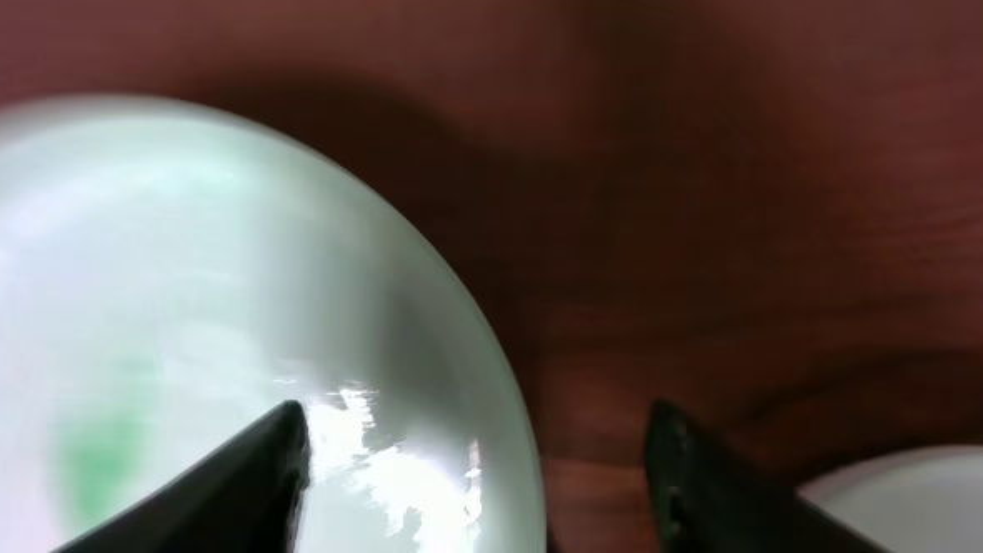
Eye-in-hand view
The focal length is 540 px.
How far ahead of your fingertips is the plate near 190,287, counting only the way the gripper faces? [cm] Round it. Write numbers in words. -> Six centimetres
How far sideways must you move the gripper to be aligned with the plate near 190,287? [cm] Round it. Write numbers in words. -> Left eight centimetres
